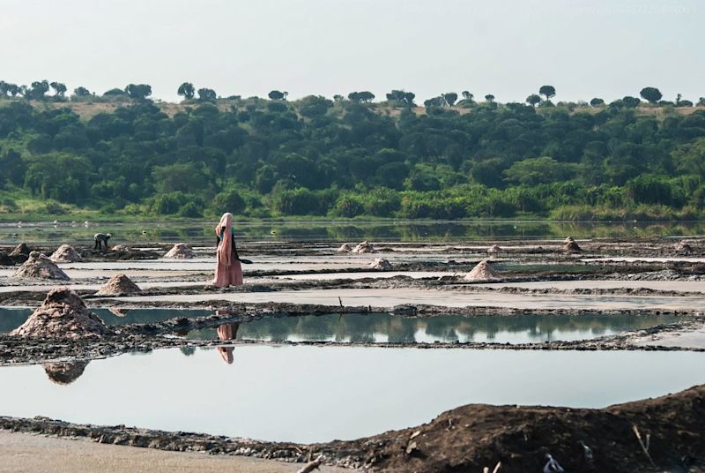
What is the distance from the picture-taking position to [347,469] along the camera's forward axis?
40.2ft

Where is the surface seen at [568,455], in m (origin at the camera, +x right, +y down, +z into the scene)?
(2.03, 2.05, 11.70)

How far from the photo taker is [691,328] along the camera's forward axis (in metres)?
24.1

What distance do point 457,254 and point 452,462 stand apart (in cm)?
4389

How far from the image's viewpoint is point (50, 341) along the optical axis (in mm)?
22266

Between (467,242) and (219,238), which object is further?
(467,242)

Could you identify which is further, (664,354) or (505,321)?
(505,321)

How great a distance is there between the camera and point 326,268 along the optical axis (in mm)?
45188

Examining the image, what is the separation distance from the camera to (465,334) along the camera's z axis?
79.4ft

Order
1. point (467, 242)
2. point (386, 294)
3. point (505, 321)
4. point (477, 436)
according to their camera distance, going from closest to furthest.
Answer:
point (477, 436) < point (505, 321) < point (386, 294) < point (467, 242)

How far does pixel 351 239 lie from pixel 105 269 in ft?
97.5

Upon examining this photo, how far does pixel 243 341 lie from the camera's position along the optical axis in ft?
75.8

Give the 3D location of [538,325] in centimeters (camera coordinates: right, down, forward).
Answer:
(383, 182, 2561)

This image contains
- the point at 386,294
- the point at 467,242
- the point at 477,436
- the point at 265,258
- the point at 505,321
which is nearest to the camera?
the point at 477,436

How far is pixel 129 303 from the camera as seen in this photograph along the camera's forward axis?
103 feet

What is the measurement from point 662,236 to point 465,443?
61207 millimetres

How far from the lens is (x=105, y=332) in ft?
76.4

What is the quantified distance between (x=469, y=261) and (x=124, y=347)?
1114 inches

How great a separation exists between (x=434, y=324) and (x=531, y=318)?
235 cm

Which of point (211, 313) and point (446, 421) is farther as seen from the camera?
point (211, 313)

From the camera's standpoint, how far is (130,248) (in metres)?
62.2

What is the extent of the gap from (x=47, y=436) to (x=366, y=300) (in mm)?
17844

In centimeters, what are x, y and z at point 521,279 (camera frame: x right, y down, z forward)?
(514, 130, 3800)
